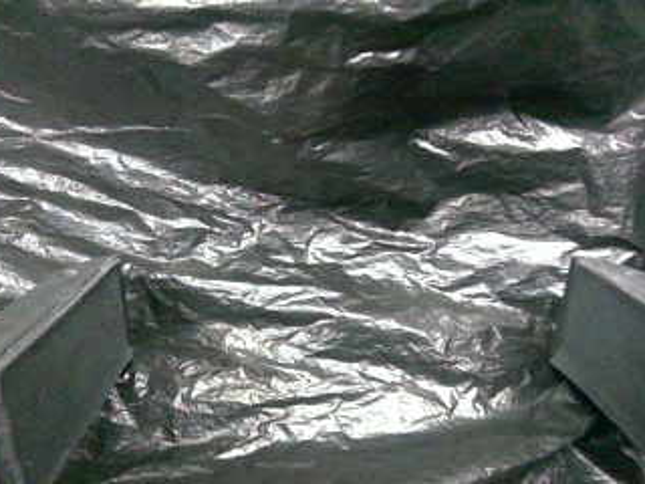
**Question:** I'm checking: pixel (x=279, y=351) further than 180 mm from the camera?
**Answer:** No

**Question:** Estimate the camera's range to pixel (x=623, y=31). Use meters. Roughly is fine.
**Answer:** About 0.09 m from the camera.

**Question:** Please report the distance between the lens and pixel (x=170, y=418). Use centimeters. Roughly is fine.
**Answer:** Approximately 9 cm.

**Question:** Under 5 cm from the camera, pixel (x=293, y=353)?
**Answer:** No

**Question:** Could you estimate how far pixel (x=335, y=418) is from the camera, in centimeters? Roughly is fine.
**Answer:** Estimated at 9 cm.

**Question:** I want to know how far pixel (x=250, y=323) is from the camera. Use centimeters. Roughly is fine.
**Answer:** I'd estimate 10 cm.

